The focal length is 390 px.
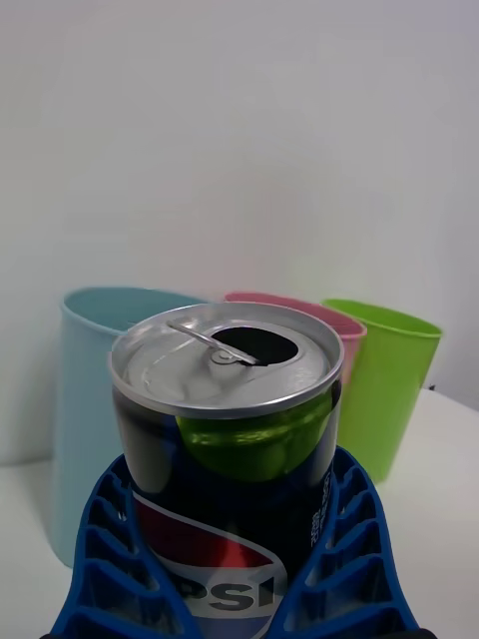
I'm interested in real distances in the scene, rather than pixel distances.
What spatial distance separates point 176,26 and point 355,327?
36.5cm

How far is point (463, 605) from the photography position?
373 millimetres

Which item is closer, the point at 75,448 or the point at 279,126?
the point at 75,448

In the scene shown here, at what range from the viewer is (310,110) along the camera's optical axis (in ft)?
1.63

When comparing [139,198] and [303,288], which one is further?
[303,288]

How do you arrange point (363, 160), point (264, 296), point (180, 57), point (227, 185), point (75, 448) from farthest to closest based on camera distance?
point (363, 160) → point (264, 296) → point (227, 185) → point (180, 57) → point (75, 448)

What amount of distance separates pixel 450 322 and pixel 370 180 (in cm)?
48.6

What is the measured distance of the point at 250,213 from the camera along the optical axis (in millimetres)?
500

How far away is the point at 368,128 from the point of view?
55.9 cm

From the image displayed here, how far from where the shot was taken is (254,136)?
0.47 m

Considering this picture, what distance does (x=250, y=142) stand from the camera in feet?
1.53

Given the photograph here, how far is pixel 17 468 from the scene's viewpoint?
43.4 centimetres

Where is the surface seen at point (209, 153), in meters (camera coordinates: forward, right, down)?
(0.443, -0.033, -0.191)

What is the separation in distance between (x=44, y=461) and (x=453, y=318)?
2.891 ft

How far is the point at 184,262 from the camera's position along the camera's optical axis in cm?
47.2

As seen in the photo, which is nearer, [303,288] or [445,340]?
[303,288]

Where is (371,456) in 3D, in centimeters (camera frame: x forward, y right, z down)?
(51.6, 17.6, 17.9)

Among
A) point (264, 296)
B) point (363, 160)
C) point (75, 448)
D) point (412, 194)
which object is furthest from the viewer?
point (412, 194)

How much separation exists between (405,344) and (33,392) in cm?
43.1

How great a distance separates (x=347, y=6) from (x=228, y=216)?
0.30m

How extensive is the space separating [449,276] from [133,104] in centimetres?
72.0

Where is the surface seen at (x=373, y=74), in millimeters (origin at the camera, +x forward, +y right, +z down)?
(534, 187, -340)

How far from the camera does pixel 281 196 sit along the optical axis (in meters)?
0.52
